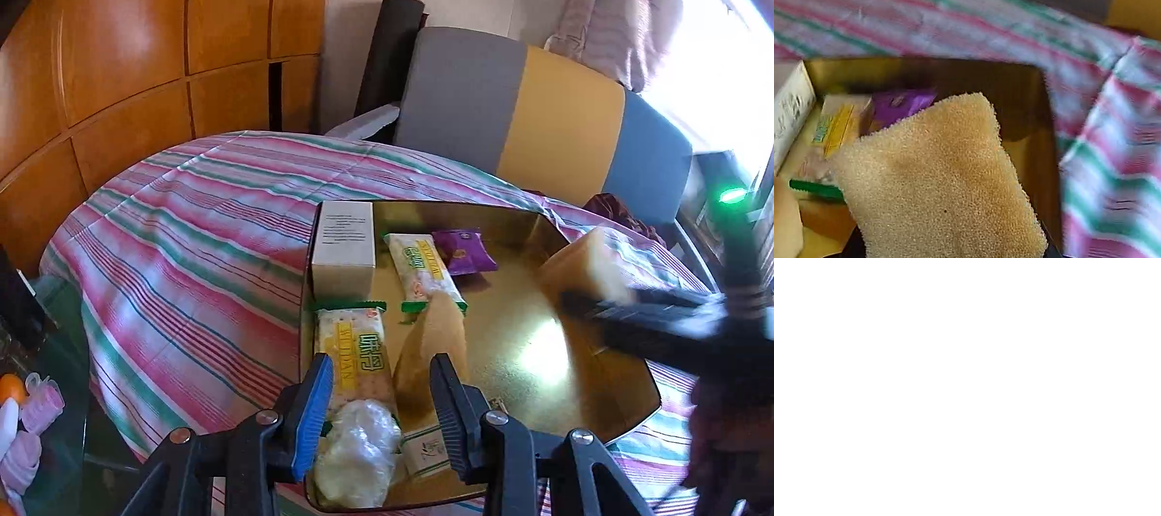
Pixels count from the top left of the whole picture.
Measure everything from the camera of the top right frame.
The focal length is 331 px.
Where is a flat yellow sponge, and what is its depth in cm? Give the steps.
Location: (946, 220)
Endpoints: (865, 256), (1029, 202)
Apparent size = √((1029 − 865)² + (256 − 202)²) = 173 px
Physical size ≈ 5.3 cm
Distance = focal length × physical size ÷ apparent size = 331 × 5.3 ÷ 173 = 10.1 cm
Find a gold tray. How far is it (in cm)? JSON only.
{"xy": [1036, 107], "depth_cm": 27.2}
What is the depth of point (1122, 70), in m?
0.33
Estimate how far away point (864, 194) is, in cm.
9.7
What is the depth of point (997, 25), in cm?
39.3
